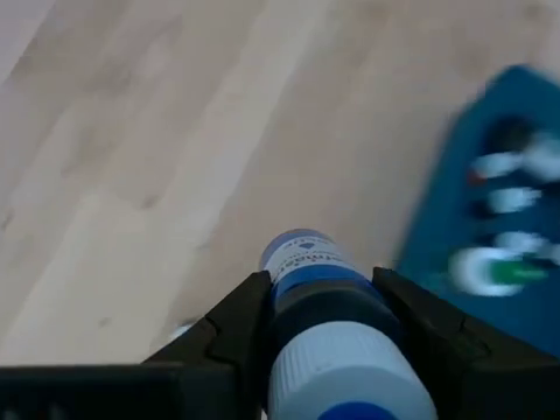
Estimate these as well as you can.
Nearer to camera: the spot at (1, 226), or the spot at (298, 330)?
Answer:
The spot at (298, 330)
In terms of distance to the camera, which is greater: the spot at (497, 132) or the spot at (287, 400)?
Answer:
The spot at (497, 132)
Looking at this photo, what's the depth of the spot at (468, 88)? No need to be exact.
Answer:
330 mm
Guess how far the spot at (153, 71) is from the lens. No need to be exact.
Answer:
297 mm
